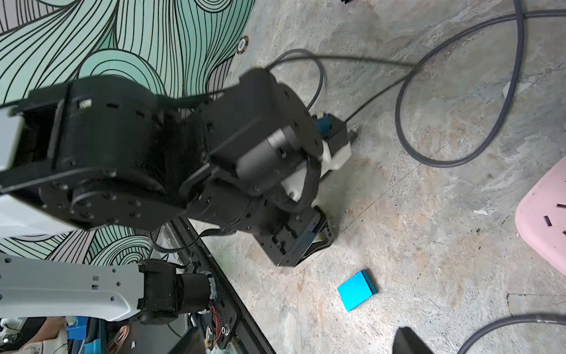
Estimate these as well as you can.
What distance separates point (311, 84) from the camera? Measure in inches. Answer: 17.5
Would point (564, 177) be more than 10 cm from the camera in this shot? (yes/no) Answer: Yes
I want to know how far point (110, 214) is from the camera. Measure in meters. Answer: 0.171
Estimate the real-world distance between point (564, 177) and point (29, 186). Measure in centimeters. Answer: 33.9
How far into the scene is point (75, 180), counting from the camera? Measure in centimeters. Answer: 14.8
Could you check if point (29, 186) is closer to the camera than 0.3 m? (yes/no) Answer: Yes
